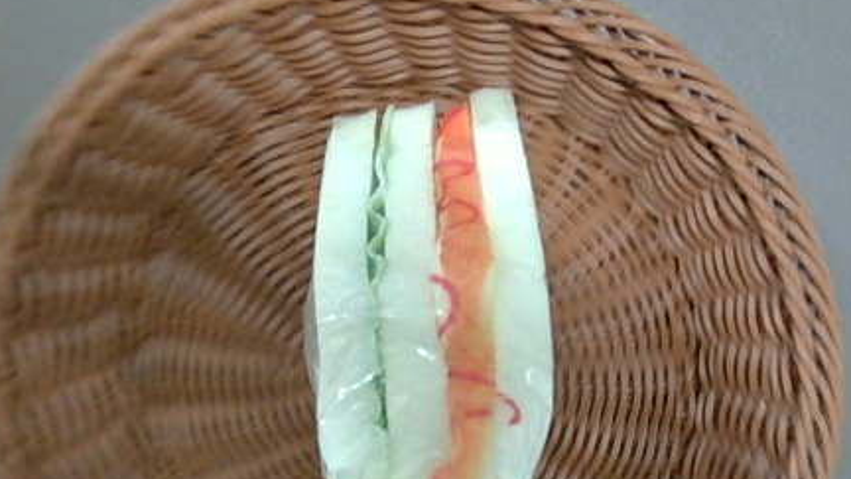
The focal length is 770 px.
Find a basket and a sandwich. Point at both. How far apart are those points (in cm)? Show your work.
Basket: at (680, 347), depth ≈ 29.1 cm
Sandwich: at (428, 407), depth ≈ 13.5 cm
Gap in the image plane ≈ 8.4 cm
Depth gap = 29.1 − 13.5 = 15.6 cm
Total distance = √(gap in the image plane² + depth gap²) = √(8.4² + 15.6²) = 17.7 cm
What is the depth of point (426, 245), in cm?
14.6
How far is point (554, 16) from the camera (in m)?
0.227
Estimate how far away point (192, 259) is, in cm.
28.8
